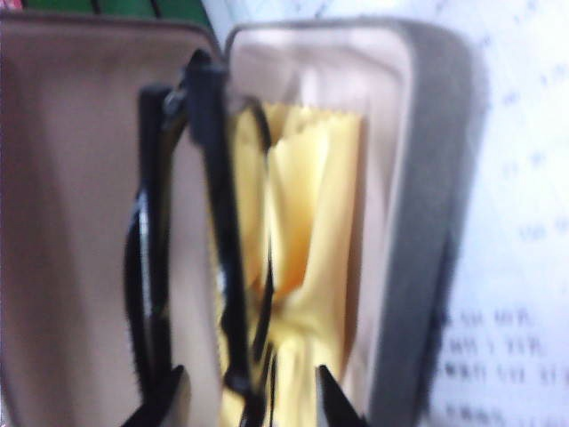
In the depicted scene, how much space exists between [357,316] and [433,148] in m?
0.048

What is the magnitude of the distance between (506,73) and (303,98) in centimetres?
4.5

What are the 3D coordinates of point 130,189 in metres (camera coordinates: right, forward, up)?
(-0.041, 0.104, 0.006)

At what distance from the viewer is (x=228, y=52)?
10.3 cm

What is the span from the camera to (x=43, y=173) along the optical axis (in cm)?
9.0

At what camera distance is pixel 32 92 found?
0.084 m

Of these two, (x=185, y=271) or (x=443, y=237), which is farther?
(x=185, y=271)

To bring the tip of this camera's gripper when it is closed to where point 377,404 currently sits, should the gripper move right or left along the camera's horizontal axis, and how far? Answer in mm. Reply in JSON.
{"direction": "right", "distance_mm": 27}

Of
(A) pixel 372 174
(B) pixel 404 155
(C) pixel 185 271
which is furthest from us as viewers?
(C) pixel 185 271

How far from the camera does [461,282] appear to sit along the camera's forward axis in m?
0.078

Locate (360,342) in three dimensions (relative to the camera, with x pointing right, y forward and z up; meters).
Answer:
(0.018, 0.100, -0.032)

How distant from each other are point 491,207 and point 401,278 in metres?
0.020

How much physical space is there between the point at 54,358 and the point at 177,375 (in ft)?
0.123

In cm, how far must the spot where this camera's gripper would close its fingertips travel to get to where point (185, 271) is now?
3.7

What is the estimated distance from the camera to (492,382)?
78 mm

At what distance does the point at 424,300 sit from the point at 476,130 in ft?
0.114

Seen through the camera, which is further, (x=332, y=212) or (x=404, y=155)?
(x=332, y=212)

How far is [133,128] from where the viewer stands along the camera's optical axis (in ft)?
0.328

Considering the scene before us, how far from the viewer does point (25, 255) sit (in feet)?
0.303

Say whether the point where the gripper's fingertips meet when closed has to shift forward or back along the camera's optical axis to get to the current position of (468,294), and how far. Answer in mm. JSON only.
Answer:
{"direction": "back", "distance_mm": 18}

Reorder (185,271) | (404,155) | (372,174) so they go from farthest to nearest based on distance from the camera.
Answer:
(185,271) → (372,174) → (404,155)

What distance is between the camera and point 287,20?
0.331ft

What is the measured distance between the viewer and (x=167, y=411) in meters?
0.082

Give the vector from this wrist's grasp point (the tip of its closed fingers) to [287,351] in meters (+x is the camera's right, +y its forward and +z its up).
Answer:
(0.008, 0.011, 0.000)

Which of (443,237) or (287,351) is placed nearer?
(443,237)

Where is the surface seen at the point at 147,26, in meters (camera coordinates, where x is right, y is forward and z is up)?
(-0.033, 0.094, 0.043)

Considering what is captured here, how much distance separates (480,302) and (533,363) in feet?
0.042
